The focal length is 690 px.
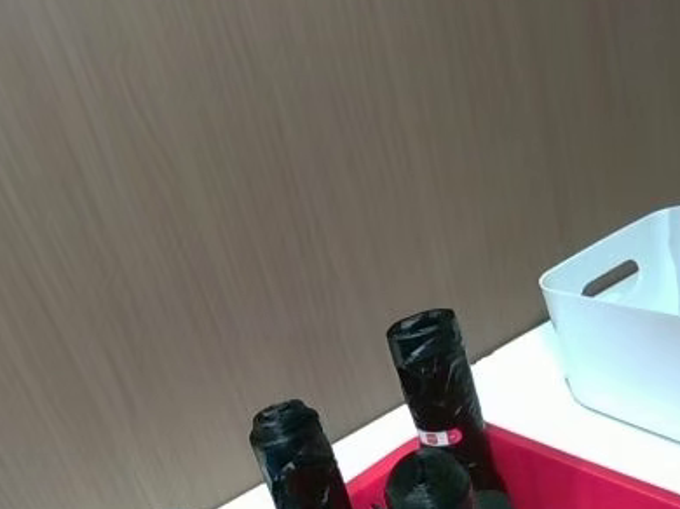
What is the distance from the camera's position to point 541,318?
0.757 m

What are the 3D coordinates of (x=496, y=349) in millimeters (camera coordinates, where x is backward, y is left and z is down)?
(-731, -164, 101)

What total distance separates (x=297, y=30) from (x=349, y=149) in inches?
4.25

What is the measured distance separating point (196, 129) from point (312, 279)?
6.49 inches

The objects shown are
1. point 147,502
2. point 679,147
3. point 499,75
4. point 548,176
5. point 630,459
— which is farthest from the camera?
point 679,147

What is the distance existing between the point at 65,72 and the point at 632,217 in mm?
620

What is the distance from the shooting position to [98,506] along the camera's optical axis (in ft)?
1.762

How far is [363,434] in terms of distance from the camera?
64.9cm

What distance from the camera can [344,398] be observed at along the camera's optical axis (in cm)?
64.4

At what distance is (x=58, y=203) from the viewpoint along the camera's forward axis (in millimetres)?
498

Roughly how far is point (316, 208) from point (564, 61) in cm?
31.3

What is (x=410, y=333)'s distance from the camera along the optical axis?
431 millimetres

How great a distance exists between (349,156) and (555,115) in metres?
0.244

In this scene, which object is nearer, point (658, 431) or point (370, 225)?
point (658, 431)

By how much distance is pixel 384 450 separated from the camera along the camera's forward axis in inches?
24.25

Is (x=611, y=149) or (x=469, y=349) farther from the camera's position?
(x=611, y=149)

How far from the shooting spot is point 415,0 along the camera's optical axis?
2.046 ft

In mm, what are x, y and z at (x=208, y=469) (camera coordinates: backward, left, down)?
(-583, 115, 188)

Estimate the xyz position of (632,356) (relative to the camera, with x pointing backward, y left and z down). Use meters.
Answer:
(-0.512, -0.215, 0.076)

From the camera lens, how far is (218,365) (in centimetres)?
57.6

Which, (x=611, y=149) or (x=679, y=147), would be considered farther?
(x=679, y=147)

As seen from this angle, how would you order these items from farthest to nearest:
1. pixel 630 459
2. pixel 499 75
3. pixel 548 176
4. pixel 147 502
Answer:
pixel 548 176 → pixel 499 75 → pixel 147 502 → pixel 630 459

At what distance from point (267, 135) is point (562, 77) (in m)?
0.331
